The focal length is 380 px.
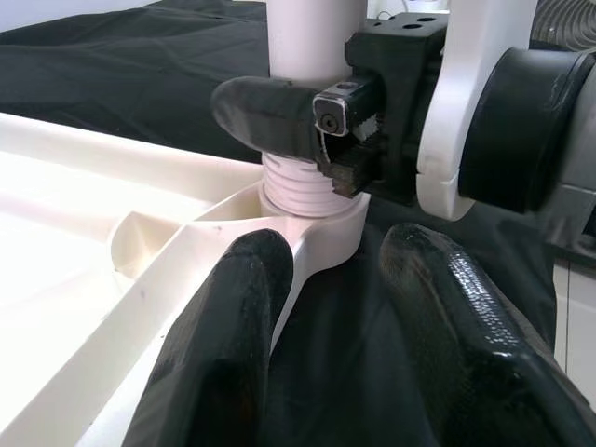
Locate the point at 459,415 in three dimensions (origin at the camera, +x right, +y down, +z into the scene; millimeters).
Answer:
(26, 32, 62)

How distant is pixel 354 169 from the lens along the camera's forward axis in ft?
0.382

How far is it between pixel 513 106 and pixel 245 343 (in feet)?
0.282

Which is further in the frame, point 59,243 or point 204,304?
point 59,243

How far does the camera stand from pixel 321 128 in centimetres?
11.4

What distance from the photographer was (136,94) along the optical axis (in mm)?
351

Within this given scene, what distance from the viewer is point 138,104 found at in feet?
1.099

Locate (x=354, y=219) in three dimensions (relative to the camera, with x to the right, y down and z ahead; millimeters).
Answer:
(25, -1, 176)

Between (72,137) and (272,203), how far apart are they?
0.127m

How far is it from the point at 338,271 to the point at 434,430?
0.402 ft

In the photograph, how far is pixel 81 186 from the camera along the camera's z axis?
212mm

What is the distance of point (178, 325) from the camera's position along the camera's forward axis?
65mm

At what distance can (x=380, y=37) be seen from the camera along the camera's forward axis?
0.108 meters

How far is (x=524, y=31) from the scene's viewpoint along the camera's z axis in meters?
0.105

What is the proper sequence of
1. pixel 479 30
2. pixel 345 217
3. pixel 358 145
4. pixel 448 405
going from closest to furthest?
1. pixel 448 405
2. pixel 479 30
3. pixel 358 145
4. pixel 345 217

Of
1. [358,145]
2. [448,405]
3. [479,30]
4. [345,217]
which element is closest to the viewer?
[448,405]

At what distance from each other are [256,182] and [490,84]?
11.5 centimetres

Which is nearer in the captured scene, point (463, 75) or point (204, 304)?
point (204, 304)

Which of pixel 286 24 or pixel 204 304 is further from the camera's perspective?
pixel 286 24

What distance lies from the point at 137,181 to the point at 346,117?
0.489ft

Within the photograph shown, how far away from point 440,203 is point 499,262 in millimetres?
114

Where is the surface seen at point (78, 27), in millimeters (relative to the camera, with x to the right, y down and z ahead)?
(-275, -241, 472)

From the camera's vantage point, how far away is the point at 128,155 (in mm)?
206
